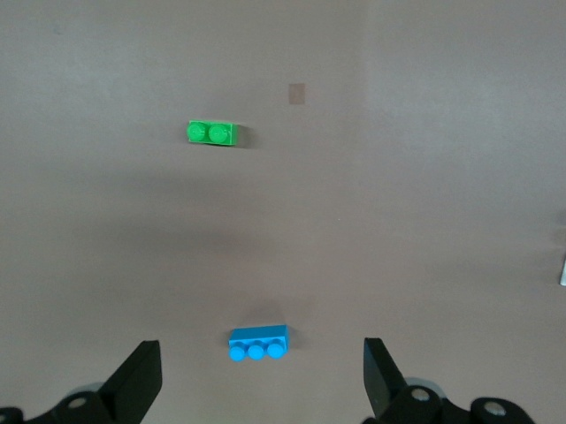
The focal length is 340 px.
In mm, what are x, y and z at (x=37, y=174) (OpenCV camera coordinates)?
(-414, -69, 566)

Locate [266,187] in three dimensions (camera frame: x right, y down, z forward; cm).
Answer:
(-3.0, -4.4, 54.1)

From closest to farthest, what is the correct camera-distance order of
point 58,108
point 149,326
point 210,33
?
point 210,33 < point 58,108 < point 149,326

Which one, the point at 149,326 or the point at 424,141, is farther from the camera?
the point at 149,326

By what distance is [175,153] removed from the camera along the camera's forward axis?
0.540m

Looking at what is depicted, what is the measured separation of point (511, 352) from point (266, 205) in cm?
47.7

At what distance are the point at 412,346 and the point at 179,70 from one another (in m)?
0.584

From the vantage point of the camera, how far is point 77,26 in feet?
1.676

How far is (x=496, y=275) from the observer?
1.774ft

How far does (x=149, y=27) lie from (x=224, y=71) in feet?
0.415

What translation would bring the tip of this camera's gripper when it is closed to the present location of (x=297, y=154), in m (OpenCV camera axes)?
(0.028, -0.157, 0.362)

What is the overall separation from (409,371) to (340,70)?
1.673 ft

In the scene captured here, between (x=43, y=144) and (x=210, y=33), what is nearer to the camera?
(x=210, y=33)

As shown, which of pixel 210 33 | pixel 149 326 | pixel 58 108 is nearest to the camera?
pixel 210 33

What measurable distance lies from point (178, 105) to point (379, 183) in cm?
33.2

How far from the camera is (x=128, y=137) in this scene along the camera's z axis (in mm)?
541

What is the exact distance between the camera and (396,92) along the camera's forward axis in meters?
0.495

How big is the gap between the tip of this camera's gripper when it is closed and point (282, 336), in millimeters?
418

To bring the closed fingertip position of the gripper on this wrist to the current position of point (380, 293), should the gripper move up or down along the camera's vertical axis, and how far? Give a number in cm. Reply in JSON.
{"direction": "down", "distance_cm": 6.6}

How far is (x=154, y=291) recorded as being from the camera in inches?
23.46

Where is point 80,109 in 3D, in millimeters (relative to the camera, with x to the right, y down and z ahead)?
(-325, -168, 537)

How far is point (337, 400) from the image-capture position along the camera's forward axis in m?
0.616

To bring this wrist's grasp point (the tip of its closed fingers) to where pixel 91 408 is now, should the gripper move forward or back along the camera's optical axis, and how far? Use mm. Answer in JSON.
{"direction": "back", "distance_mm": 64}

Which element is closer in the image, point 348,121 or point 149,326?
point 348,121

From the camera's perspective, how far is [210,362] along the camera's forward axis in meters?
0.619

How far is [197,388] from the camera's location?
63.4cm

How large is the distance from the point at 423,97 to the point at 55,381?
82.5cm
